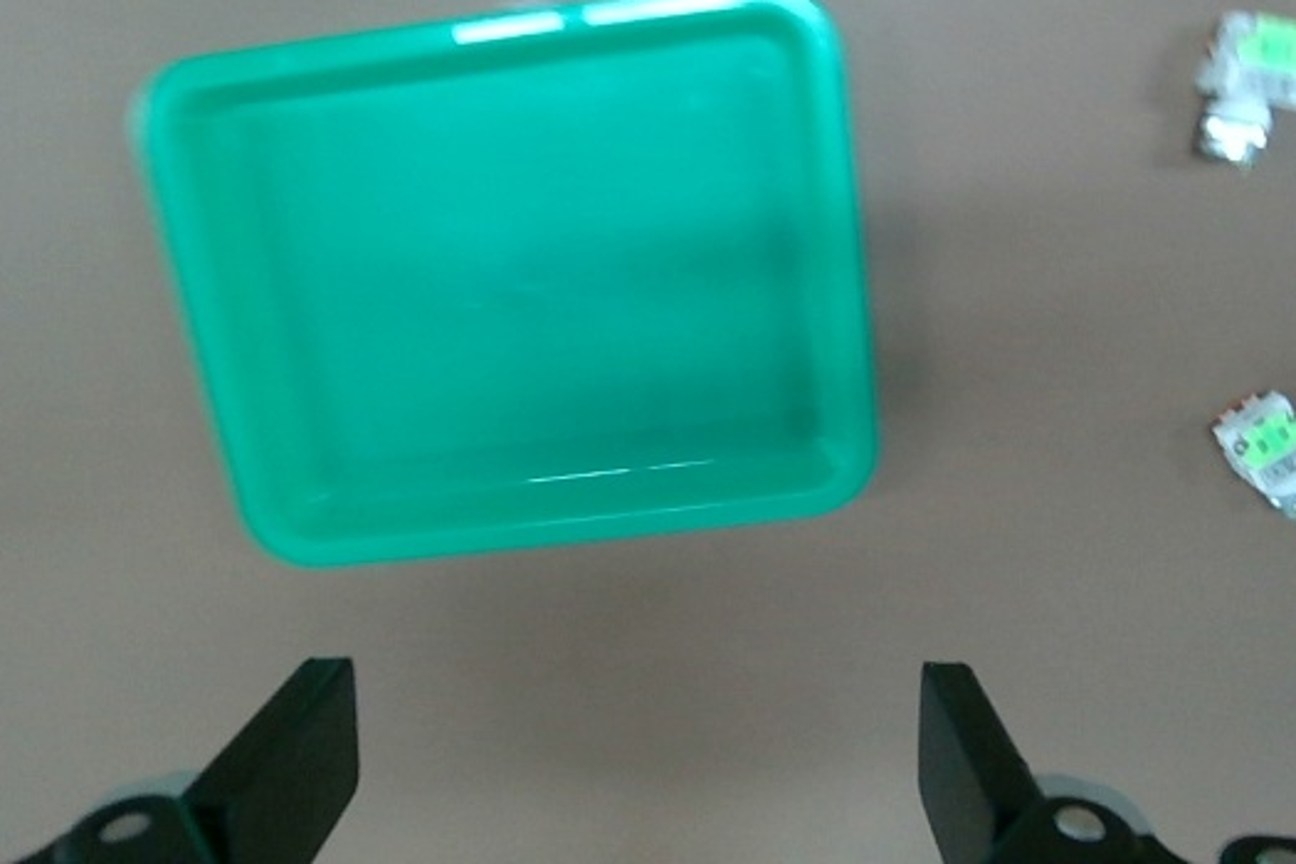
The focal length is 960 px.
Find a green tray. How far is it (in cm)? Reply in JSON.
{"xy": [522, 267], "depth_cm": 49.3}
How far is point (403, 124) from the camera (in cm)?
47.4
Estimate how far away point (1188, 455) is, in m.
0.51
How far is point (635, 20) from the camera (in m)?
0.44
